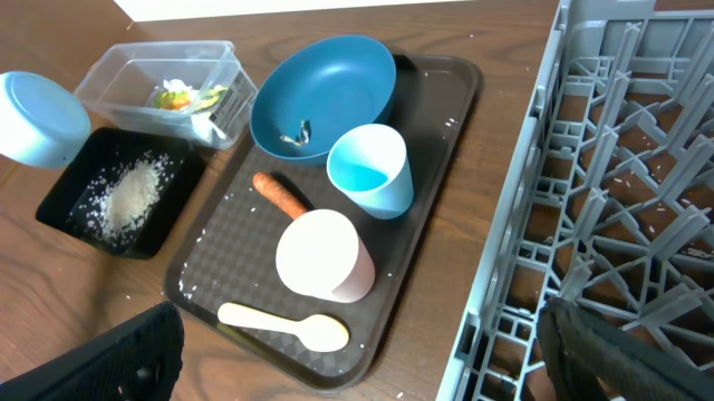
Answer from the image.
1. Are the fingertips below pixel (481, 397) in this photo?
No.
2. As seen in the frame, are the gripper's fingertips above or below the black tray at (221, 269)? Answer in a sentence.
In the frame, the gripper's fingertips are below the black tray at (221, 269).
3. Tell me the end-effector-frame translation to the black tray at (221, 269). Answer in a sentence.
The fingertips will meet the black tray at (221, 269) after a gripper-frame move of 6.5 inches left, 7.6 inches down and 11.6 inches forward.
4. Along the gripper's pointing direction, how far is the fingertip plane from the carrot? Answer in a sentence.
Ignoring sideways offset, the carrot is ahead of the fingertips along the tool axis by 13.3 inches.
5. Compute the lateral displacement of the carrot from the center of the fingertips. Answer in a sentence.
To line the gripper up with the carrot, it needs to move 4.1 inches left.
